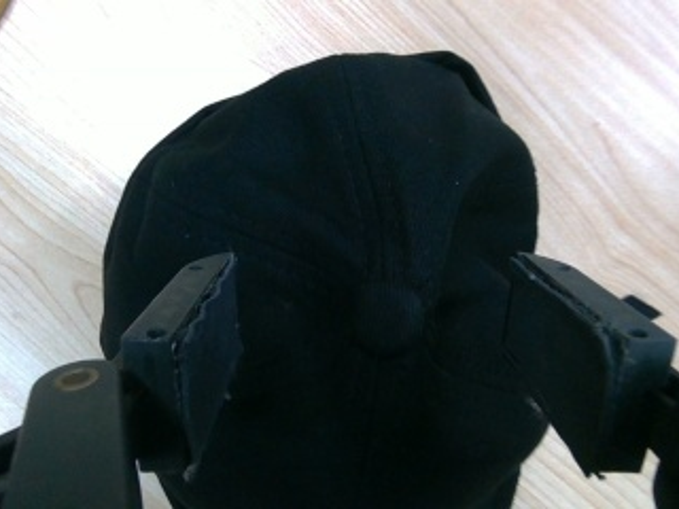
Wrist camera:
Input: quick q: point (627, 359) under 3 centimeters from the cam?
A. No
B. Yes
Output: A
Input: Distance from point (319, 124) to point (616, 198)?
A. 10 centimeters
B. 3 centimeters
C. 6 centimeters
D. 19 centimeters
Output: D
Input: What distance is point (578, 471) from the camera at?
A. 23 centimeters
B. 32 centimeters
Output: A
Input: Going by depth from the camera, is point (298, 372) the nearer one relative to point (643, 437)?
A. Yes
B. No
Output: B
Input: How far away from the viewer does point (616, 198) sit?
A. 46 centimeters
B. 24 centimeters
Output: B
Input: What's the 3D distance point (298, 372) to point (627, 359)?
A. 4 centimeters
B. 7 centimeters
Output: B
